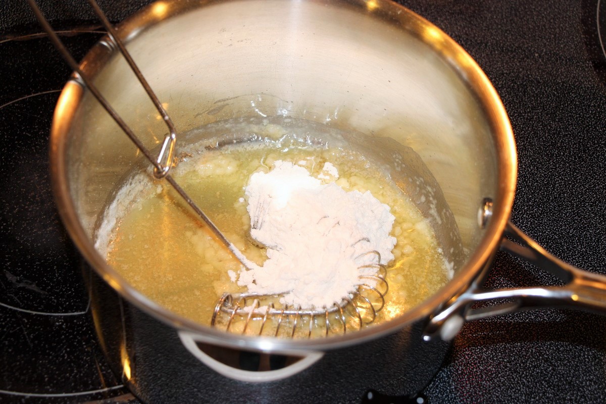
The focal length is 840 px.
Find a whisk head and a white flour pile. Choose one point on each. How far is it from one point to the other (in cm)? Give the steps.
Whisk head: at (304, 318), depth: about 40.3 cm
White flour pile: at (312, 235), depth: about 41.9 cm
Gap in the image plane: about 3.9 cm
Depth gap = 41.9 - 40.3 = 1.6 cm
Straight-line distance = sqrt(gap in the image plane^2 + depth gap^2) = sqrt(3.9^2 + 1.6^2) = 4.2 cm
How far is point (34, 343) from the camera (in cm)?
37.6
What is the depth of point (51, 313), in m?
0.39
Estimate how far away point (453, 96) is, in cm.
39.5
